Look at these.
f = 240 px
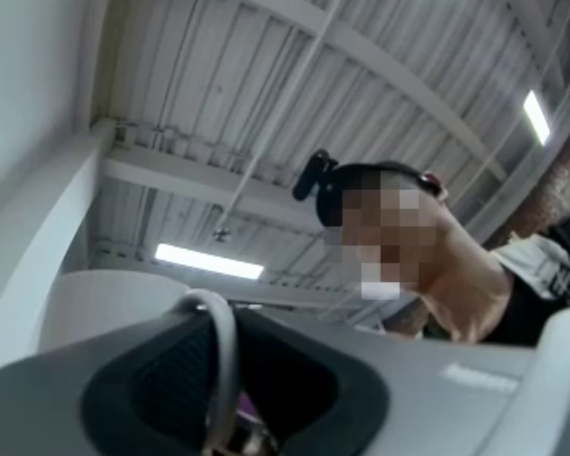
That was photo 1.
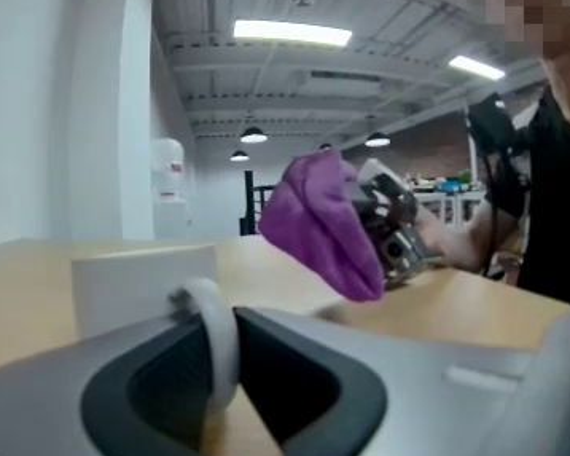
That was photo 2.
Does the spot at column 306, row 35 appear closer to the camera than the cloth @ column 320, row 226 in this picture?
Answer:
no
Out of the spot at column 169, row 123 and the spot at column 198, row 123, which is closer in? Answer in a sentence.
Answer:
Pretty sure it's the spot at column 169, row 123.
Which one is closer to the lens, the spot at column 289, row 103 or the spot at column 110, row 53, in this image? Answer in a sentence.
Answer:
The spot at column 110, row 53 is in front.
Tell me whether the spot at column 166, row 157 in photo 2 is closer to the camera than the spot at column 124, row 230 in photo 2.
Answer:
no
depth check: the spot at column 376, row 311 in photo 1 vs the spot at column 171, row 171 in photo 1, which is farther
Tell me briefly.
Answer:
Probably the spot at column 376, row 311 in photo 1.
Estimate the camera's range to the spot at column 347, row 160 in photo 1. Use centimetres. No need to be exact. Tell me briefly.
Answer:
Depth: 249 cm.
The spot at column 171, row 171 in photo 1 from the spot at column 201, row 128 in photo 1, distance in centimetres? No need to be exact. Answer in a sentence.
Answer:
It comes to 46 cm.
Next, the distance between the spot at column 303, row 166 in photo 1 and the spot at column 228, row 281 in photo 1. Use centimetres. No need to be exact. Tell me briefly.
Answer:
~213 cm
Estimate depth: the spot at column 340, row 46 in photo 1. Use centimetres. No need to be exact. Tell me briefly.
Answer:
About 145 cm.
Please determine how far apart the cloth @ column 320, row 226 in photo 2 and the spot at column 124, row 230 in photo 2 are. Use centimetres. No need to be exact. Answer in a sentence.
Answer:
I'd say 93 cm.
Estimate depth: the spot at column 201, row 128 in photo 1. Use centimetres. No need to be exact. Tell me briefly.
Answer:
182 cm.
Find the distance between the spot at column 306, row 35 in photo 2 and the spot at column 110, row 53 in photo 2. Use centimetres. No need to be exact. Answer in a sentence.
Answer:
The distance is about 183 cm.
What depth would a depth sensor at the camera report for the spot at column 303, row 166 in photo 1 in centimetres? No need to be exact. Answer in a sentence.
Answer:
That's 241 cm.
